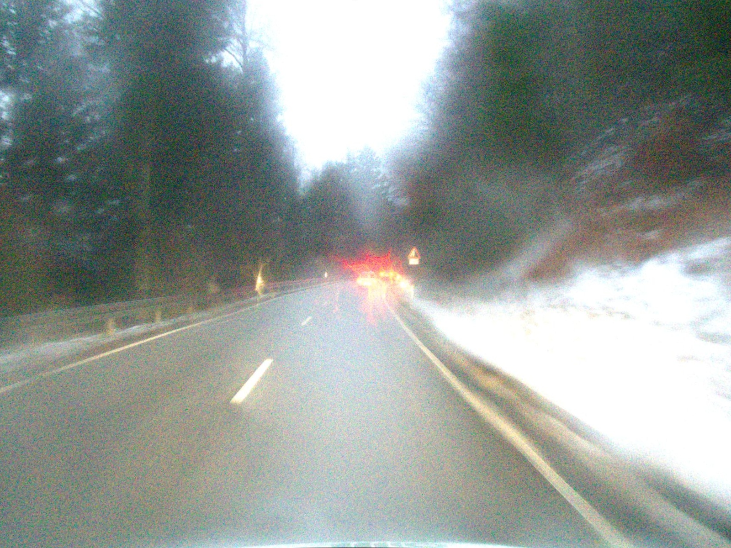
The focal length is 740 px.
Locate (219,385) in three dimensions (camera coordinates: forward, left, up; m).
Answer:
(9.47, 1.87, -1.37)

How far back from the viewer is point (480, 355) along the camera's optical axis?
1285 cm

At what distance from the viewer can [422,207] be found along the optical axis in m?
45.4

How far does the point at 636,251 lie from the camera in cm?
1295

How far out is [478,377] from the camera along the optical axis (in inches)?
429

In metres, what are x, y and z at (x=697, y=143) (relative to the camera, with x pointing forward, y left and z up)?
(15.67, -7.01, 2.62)

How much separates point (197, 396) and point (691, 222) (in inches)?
340

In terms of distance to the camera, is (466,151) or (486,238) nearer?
(486,238)

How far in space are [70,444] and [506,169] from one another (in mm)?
23393

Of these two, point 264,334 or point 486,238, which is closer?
point 264,334

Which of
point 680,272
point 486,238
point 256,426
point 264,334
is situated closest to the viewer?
point 256,426

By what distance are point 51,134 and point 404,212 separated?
25.6 m

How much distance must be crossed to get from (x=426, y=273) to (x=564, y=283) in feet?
97.2

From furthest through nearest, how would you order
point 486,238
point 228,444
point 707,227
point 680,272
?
point 486,238 → point 707,227 → point 680,272 → point 228,444

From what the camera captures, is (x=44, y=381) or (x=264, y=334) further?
(x=264, y=334)

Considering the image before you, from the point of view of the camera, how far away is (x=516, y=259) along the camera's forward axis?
69.7ft

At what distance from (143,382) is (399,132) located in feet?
146

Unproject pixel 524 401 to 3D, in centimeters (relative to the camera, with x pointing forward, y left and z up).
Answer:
(894, -191, -147)

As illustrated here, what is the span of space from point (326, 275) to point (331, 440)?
73055 millimetres

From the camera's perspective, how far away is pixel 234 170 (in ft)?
156

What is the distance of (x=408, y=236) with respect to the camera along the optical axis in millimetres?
45589

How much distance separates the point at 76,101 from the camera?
2768 cm

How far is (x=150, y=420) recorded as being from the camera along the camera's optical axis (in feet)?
23.9
